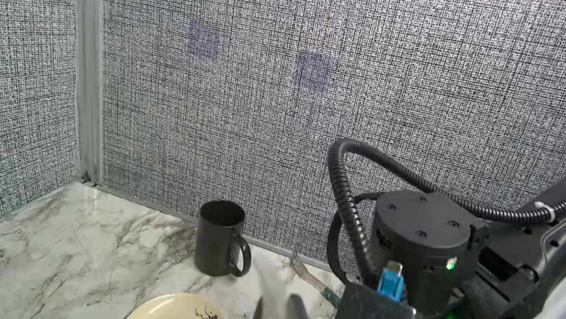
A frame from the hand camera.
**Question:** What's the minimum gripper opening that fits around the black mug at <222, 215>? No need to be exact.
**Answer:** 8 cm.

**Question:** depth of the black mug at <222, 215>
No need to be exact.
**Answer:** 58 cm.

